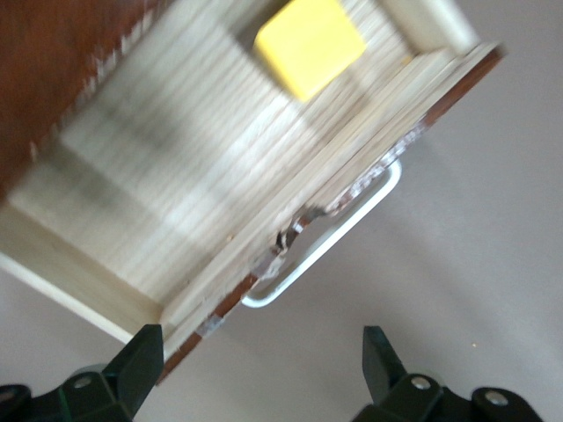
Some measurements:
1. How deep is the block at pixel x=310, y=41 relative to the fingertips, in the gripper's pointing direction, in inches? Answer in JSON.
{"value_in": 2.1}
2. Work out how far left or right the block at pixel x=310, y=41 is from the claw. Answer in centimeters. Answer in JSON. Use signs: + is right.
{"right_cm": 2.6}
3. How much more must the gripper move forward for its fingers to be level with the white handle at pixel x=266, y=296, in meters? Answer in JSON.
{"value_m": 0.110}
